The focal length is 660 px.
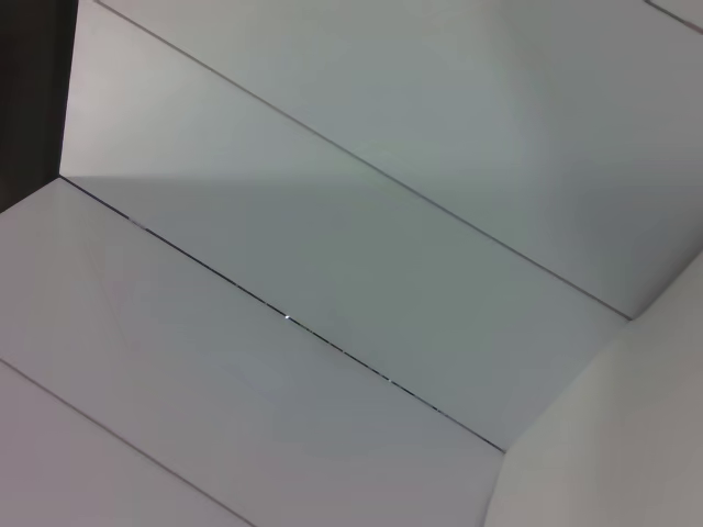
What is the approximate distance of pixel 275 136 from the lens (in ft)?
3.553

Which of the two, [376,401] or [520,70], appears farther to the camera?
[376,401]

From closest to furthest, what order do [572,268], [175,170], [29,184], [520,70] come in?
[520,70] < [572,268] < [175,170] < [29,184]

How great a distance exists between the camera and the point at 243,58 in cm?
102.9

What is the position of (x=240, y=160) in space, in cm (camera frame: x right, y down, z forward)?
(-20.0, -17.9, 113.1)

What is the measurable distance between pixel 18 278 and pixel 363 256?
1.957 feet

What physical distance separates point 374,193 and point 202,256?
395 millimetres

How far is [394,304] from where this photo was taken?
3.880ft

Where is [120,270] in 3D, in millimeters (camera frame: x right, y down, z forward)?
(-441, 8, 1241)

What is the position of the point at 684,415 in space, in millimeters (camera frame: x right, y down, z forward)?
(347, 159, 713)

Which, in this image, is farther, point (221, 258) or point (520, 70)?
point (221, 258)

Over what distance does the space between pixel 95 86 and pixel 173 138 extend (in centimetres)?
15.9

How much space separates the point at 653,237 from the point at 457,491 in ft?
1.837

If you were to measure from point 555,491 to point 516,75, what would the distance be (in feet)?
1.899

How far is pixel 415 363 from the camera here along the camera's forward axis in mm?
1240

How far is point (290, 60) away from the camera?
3.291ft

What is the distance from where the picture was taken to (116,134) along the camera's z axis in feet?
3.910

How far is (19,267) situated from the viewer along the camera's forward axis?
3.854ft

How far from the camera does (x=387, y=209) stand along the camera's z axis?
1.083 meters

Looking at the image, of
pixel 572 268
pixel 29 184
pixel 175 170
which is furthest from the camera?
pixel 29 184

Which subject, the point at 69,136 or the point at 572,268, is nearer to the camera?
the point at 572,268

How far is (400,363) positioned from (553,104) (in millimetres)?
562

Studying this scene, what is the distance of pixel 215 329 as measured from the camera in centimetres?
123.2
